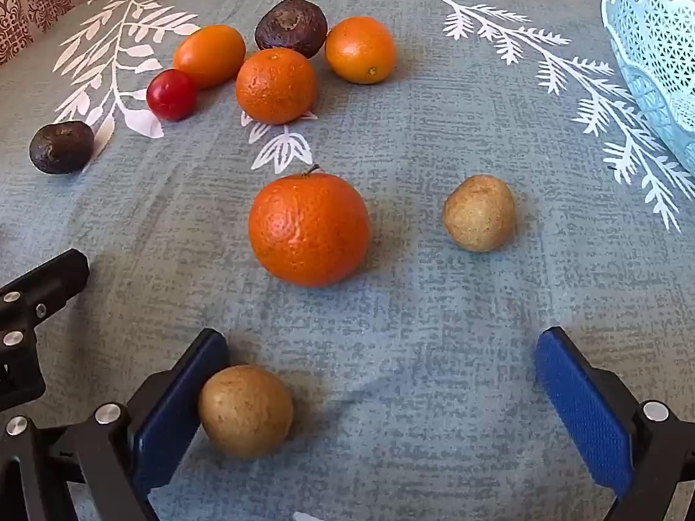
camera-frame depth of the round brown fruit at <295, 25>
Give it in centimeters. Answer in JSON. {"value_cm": 17.5}
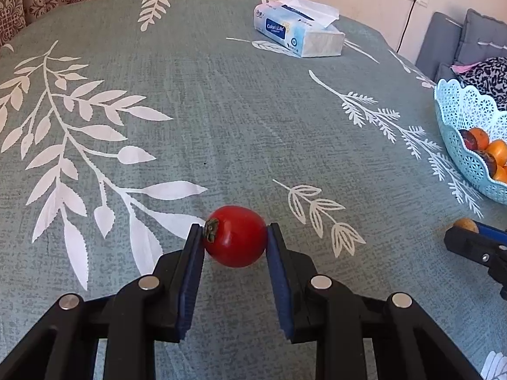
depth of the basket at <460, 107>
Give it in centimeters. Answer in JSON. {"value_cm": 28.8}
